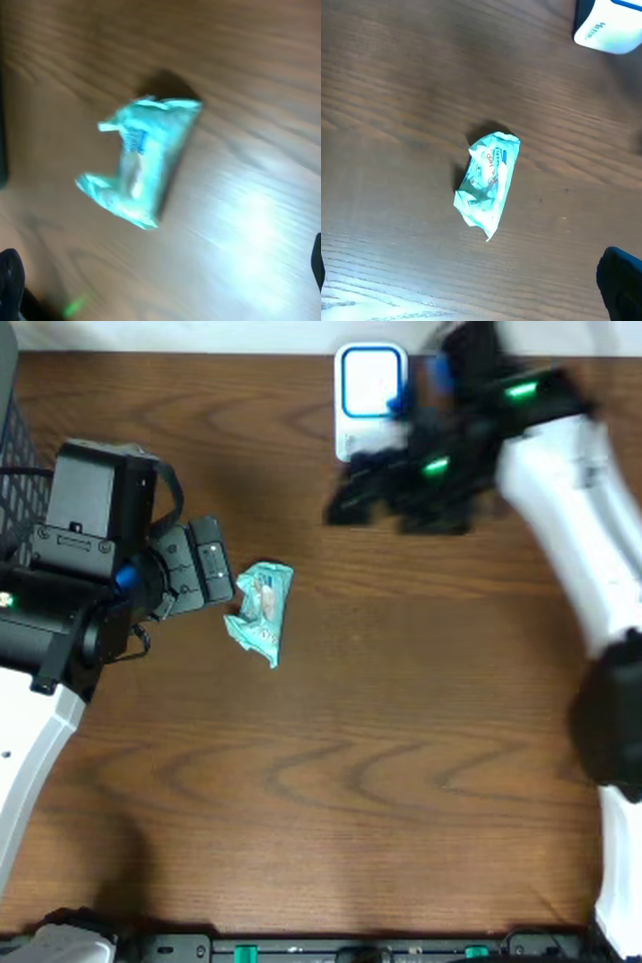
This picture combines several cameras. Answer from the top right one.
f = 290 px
How wide does the packet at (487, 181) measure?
about 2.0 inches

From end to end, how long is the packet at (487, 181)?
about 4.4 inches

Tell me how far into the scene the packet at (487, 181) sits, measured from the camera.
about 12.8 inches

